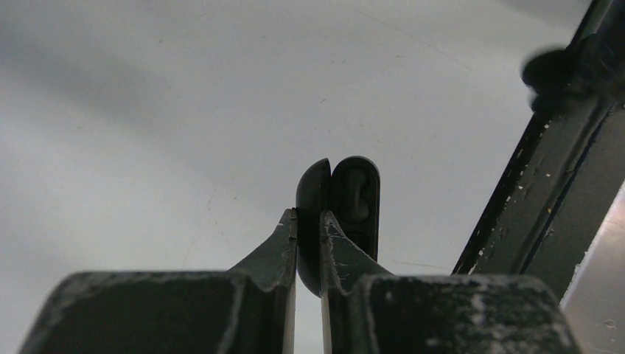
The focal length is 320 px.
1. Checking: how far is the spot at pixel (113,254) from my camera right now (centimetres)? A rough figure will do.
39
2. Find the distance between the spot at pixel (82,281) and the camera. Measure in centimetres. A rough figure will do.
4
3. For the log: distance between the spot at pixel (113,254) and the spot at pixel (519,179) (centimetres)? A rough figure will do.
52
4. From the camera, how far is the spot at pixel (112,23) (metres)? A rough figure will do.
0.39
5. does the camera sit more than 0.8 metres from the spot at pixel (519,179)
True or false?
false
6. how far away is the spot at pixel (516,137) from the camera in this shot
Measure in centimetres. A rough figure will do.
40
